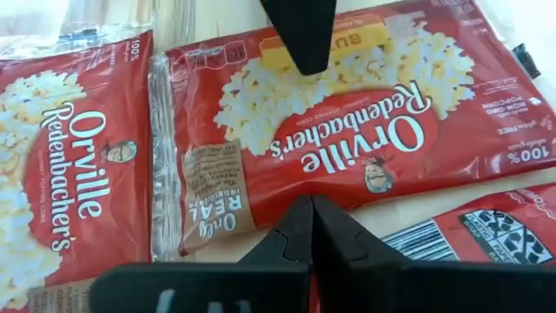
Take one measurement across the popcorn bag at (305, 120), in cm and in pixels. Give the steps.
True span ≈ 17.4 cm
Opposite edges: (155, 158), (521, 68)
Apparent span = √((521 - 155)² + (158 - 68)²) = 377 px
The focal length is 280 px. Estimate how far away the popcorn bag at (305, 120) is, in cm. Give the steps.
Distance = focal length × true span / apparent span = 280 × 17.4 / 377 = 12.9 cm
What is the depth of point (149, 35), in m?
0.159
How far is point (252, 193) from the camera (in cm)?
11.3
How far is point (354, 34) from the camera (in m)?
0.146
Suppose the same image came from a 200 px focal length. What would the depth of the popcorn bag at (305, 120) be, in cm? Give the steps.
Distance = focal length × true span / apparent span = 200 × 17.4 / 377 = 9.2 cm
